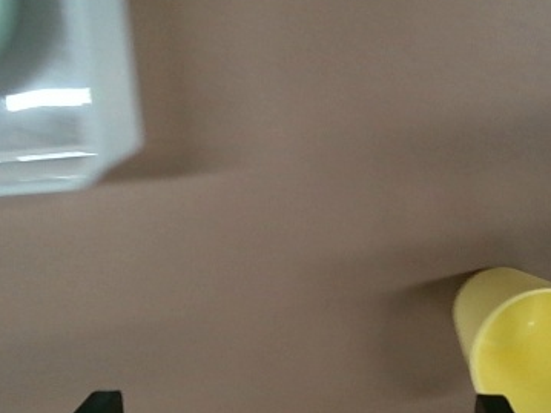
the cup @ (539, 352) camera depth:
33.6 cm
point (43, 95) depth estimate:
36.1 cm
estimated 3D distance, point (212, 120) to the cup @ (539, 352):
23.6 cm
